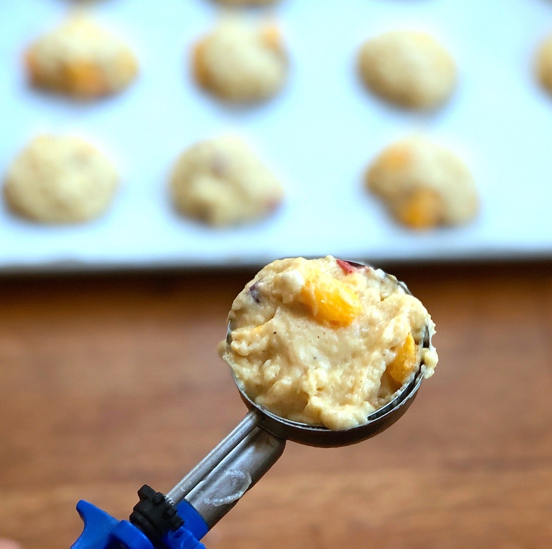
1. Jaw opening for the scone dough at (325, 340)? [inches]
about 2.2 in
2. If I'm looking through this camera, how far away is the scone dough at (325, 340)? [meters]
about 0.250 m
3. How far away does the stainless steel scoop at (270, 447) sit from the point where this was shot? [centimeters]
about 23.2 cm
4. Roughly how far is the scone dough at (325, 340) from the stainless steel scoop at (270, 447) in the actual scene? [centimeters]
about 3.3 cm
